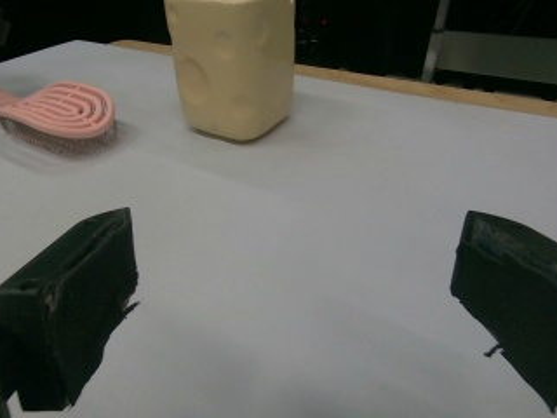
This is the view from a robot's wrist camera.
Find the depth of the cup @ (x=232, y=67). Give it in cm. 27.8
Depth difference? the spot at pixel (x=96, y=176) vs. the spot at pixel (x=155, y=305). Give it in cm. 9.4
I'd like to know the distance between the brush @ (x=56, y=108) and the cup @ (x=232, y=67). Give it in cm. 16.2
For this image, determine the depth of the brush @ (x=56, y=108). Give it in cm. 31.4
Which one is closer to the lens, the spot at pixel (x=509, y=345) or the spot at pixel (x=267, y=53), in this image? spot at pixel (x=509, y=345)
